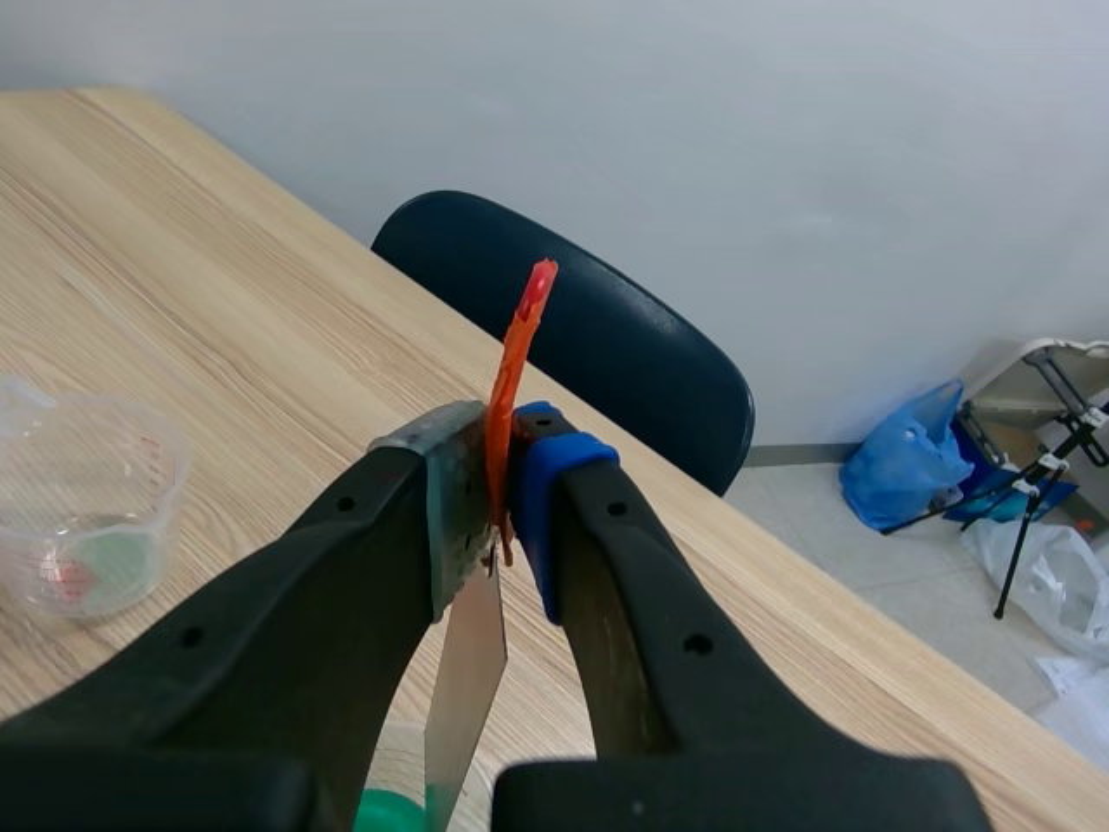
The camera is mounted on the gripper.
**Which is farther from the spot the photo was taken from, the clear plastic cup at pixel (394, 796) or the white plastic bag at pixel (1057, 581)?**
the white plastic bag

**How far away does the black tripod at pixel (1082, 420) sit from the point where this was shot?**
~184.8 cm

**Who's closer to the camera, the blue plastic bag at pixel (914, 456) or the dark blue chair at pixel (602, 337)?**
the dark blue chair

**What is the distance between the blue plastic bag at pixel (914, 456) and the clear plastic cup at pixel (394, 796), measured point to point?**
~173.4 cm

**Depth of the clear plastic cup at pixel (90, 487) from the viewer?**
~39.0 cm

